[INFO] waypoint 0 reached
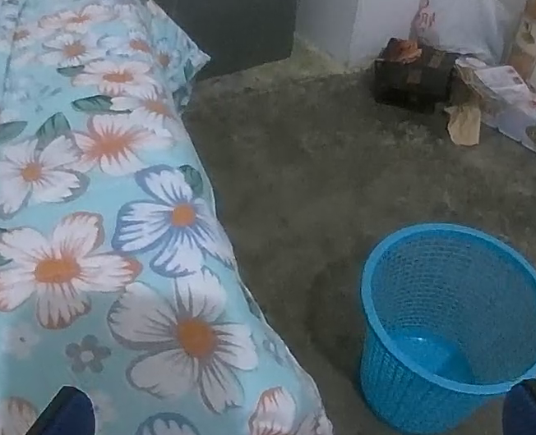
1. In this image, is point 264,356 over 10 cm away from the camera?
Yes.
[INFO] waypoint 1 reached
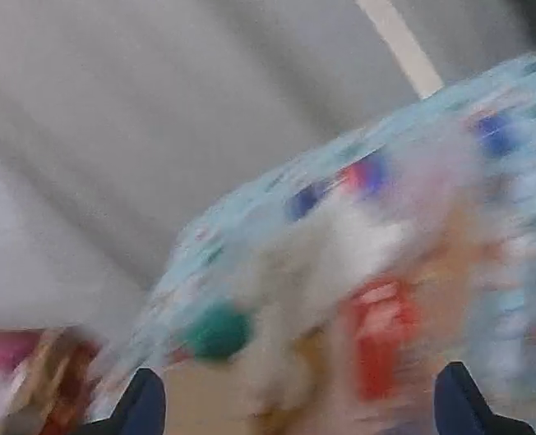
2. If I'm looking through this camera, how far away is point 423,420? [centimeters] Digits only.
22.0
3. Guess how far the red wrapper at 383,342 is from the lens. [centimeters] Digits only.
23.7
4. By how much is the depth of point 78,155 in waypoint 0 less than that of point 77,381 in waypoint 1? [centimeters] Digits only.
97.7
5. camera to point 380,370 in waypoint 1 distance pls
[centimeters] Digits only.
23.1
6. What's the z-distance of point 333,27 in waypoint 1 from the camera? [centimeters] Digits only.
108.2
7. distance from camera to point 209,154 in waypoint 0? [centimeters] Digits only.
107.9
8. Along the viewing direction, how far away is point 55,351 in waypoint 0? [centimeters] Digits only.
18.8
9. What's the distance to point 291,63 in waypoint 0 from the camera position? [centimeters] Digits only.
141.8
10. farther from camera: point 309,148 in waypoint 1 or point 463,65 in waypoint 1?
point 309,148 in waypoint 1
